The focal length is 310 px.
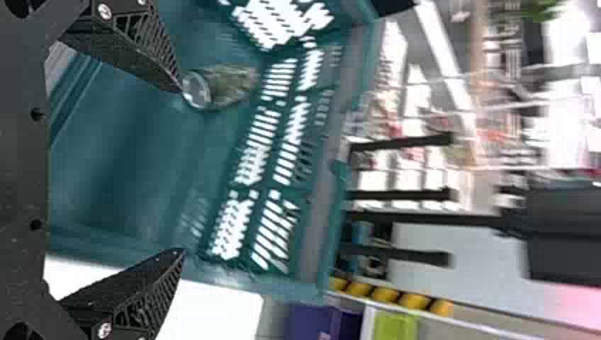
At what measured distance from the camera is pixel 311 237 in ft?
1.269

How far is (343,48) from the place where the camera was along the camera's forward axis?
500 mm

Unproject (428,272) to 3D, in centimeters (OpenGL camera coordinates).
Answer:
(78.6, -66.2, -194.7)

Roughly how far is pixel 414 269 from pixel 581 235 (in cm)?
114.4

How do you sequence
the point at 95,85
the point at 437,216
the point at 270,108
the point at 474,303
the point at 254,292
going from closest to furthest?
the point at 254,292 < the point at 95,85 < the point at 270,108 < the point at 437,216 < the point at 474,303

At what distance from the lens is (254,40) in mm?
595

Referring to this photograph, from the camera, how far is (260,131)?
550 mm

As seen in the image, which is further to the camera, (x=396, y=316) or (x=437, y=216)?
(x=396, y=316)

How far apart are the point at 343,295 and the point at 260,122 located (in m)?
1.561

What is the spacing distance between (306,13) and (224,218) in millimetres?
367

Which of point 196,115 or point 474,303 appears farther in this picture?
point 474,303

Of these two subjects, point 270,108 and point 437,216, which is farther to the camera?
point 437,216

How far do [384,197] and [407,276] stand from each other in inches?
25.59

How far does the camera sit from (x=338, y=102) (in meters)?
0.458

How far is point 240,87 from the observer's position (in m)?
0.510

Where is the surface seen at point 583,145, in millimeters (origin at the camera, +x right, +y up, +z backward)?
(1459, 123, -1601)

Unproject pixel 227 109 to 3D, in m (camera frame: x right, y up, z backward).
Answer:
(-0.142, 0.108, -0.564)

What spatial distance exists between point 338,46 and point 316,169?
0.753 ft

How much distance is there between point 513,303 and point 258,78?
1828 millimetres

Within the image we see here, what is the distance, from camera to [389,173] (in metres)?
3.089

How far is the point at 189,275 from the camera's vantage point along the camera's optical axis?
237 mm

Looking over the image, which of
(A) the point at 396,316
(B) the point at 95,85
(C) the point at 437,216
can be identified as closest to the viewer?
(B) the point at 95,85

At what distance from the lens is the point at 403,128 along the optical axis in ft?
6.977
